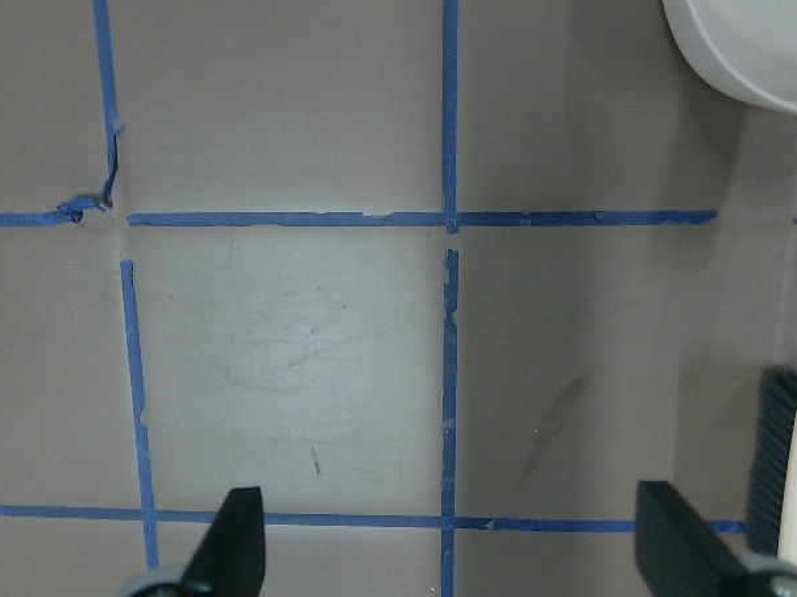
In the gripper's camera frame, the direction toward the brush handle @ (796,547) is down.
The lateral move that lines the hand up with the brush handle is 25.7 centimetres right.
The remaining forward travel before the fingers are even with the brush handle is 23.9 centimetres.
